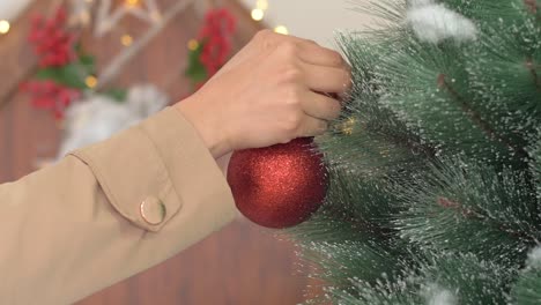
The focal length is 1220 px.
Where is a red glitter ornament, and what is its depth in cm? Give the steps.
Position in the image: (279, 183)
Edges: (232, 190), (327, 176)
Span in the image = √((327 - 232)² + (190 - 176)²) = 96 px
Actual span ≈ 7.8 cm
Depth = focal length × actual span / span in the image = 1220 × 7.8 / 96 = 99.1 cm
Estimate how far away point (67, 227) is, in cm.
95.7
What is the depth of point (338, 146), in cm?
97.8
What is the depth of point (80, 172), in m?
0.973
